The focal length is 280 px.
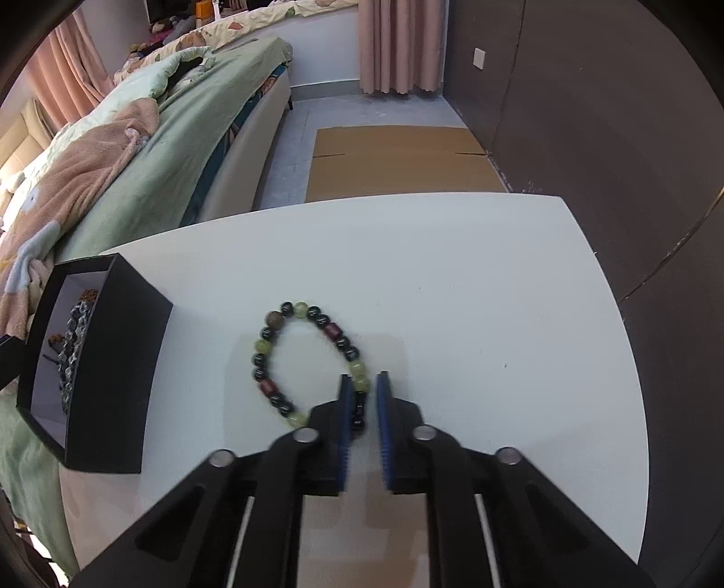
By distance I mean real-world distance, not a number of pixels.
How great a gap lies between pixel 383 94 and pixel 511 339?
65.38 inches

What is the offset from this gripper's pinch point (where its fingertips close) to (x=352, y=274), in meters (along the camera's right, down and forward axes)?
(-0.007, -0.056, 0.028)

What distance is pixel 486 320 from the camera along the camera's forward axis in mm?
141

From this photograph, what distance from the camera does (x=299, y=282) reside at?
15.8cm

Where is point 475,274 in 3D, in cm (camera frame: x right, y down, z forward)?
(6.7, -2.1, 15.3)

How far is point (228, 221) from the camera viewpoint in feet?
0.607

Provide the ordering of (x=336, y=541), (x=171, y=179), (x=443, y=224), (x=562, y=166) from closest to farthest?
(x=336, y=541)
(x=443, y=224)
(x=171, y=179)
(x=562, y=166)

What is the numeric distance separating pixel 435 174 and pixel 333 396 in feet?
3.059

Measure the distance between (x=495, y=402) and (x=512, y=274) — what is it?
0.078 metres

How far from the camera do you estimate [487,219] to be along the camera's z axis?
17.1 centimetres

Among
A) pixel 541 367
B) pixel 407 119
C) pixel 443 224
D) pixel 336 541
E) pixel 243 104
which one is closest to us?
pixel 336 541

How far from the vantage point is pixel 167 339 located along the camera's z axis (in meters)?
0.146

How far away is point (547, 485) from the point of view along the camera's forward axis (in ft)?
0.165

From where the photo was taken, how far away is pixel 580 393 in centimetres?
11.6

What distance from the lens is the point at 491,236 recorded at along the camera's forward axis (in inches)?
6.48

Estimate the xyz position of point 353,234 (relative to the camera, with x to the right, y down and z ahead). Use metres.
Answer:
(-0.005, -0.048, 0.171)

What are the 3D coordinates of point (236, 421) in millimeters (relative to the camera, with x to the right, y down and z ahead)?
(-64, 57, 124)

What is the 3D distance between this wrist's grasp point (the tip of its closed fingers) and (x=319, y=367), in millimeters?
25

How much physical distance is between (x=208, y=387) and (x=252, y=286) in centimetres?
6.5

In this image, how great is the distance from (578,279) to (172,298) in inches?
10.89

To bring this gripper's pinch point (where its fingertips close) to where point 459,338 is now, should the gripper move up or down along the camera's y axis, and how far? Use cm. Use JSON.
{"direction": "up", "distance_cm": 2.2}

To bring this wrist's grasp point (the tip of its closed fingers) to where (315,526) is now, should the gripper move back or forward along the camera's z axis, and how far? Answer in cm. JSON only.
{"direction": "back", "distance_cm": 2.8}

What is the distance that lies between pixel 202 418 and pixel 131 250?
0.576ft

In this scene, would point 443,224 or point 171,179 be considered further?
point 171,179

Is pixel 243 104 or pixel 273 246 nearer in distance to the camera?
pixel 273 246

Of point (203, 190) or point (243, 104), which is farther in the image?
point (243, 104)

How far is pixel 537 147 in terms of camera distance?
0.593 m
